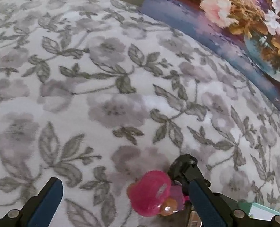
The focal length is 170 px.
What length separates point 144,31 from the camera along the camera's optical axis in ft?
0.963

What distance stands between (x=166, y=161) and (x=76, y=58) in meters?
0.195

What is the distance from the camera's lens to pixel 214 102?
0.845 ft

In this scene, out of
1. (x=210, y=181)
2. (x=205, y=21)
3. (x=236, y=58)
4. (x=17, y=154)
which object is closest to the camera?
(x=17, y=154)

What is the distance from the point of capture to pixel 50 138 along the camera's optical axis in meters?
0.168

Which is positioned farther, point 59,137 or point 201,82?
point 201,82

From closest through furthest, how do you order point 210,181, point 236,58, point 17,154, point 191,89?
point 17,154 → point 210,181 → point 191,89 → point 236,58

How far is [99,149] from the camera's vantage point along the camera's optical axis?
0.178 meters

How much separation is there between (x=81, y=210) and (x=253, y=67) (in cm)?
42.3

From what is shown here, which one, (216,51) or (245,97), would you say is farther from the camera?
(216,51)

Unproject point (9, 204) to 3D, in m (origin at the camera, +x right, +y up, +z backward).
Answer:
(-0.145, -0.098, -0.120)

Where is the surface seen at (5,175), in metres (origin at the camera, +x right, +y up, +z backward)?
(-0.154, -0.067, -0.132)

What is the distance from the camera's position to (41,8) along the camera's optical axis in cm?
27.5

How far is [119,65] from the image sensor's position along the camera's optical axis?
23.8 cm

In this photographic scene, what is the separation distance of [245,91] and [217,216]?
31.9 centimetres

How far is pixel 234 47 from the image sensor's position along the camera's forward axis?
0.301 meters

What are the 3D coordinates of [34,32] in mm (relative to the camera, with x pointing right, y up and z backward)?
(-190, 161, -235)

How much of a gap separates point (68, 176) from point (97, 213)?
51mm

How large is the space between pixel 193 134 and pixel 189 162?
6.1cm

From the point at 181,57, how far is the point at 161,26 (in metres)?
0.092

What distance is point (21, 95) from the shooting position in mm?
179

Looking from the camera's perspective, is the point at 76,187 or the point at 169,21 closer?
the point at 76,187

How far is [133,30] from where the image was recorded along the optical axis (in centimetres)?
28.8
